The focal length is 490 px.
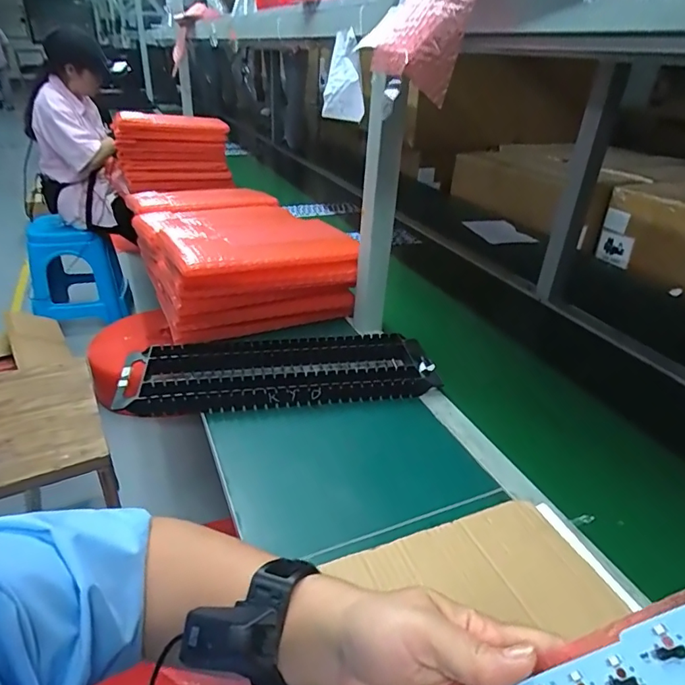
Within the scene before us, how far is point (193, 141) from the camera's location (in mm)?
1575

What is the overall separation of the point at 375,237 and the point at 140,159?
111.3 cm

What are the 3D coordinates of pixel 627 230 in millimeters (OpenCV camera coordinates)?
(869, -341, 1498)

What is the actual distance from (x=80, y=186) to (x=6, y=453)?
1482 millimetres

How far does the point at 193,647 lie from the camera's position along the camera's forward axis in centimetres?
29.8

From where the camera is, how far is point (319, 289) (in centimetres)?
86.7

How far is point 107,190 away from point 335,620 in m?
2.19

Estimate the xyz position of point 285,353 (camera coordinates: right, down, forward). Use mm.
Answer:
(-90, 17, 776)

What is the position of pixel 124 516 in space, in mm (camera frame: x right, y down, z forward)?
(-174, 139, 391)

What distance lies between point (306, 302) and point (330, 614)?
2.068ft

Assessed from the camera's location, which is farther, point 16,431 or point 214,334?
point 16,431

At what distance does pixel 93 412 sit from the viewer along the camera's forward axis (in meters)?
1.10

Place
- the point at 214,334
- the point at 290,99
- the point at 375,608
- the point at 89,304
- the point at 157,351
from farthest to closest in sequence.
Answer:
the point at 290,99, the point at 89,304, the point at 214,334, the point at 157,351, the point at 375,608

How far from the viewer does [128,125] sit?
1476 millimetres

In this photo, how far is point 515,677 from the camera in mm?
235

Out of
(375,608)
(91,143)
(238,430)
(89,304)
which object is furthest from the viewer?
(89,304)

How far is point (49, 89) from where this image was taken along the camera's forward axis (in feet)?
6.55

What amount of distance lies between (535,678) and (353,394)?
19.44 inches

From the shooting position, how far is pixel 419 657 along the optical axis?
24.9 cm

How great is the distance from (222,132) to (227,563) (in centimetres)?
156.2

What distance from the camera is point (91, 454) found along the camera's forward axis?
99.4cm

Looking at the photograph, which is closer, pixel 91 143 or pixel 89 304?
pixel 91 143

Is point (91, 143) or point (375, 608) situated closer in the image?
point (375, 608)
